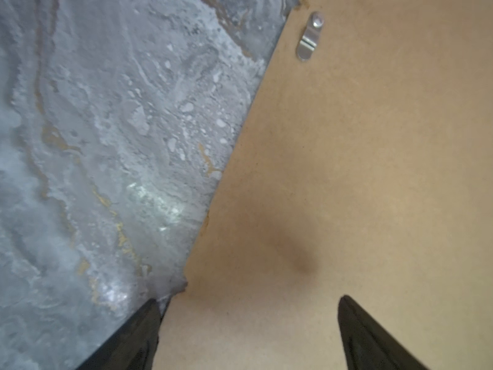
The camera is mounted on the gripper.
**pointing at the board at (x=375, y=176): required horizontal and vertical move
A rough figure will do.**
Move the gripper 70 mm to the right and 44 mm up.

**From the tips of the fingers, how far forward along the approach axis is the board at (x=375, y=176)? A rough figure will do.**
Approx. 41 mm.

